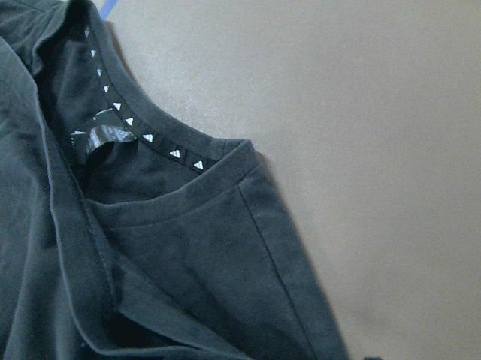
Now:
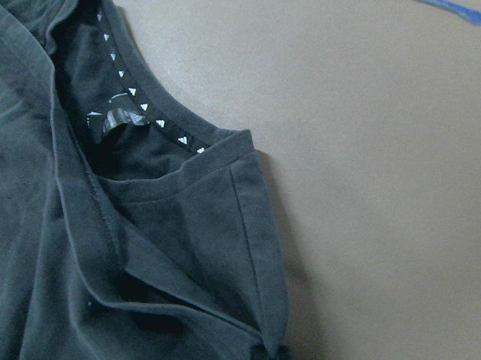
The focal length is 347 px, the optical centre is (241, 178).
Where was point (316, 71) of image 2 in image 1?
[332, 70]
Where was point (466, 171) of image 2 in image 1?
out of view
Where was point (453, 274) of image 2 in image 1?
out of view
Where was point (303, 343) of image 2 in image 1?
out of view
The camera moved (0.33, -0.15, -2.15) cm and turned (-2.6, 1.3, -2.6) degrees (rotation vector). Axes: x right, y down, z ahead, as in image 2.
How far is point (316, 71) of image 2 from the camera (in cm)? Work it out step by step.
In image 1: (332, 70)
Lens distortion: small
With the camera's turn undone = (332, 70) rotated by (2.6, -1.3, 2.6) degrees = (330, 57)
Parallax in x = 330 - 316 = 14 px
Pixels from centre = 330 - 241 = 89 px
Depth = (focal length × move right - pixels from centre × move ahead) / parallax = (347 × 0.33 - 89 × (-2.15)) / 14 = (114.51 - (-191.35)) / 14 = 305.86 / 14 = 21.8 cm
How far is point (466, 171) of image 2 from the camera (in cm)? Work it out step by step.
In image 1: out of view, so can't triangulate
Depth ≈ 18.9 cm
